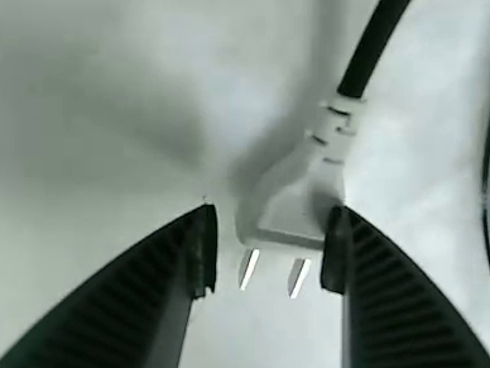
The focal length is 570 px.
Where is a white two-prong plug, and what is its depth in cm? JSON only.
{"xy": [283, 216], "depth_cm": 12.8}
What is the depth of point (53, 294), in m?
0.158
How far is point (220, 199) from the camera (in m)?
0.140
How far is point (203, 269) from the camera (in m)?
0.121
